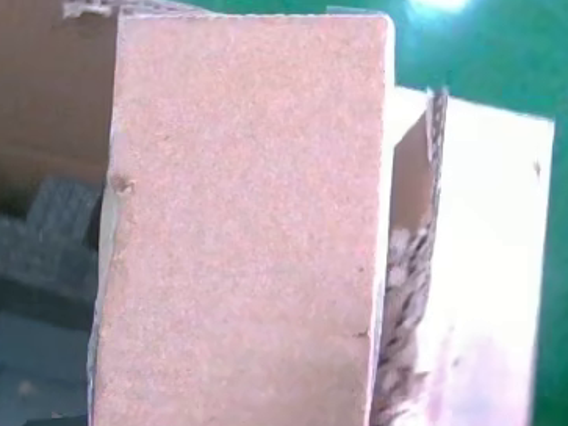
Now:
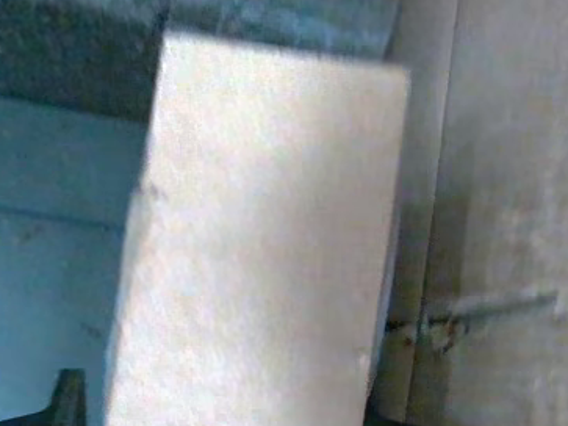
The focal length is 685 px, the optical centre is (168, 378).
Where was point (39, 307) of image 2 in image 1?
out of view
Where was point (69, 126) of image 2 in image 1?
hidden
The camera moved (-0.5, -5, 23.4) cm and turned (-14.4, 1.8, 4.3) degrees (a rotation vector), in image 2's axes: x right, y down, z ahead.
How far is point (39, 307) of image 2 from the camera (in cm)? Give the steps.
In image 1: out of view, so can't triangulate
Depth ≈ 25.1 cm
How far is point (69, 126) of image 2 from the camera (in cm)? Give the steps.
In image 1: hidden, so can't triangulate
Depth ≈ 23.5 cm
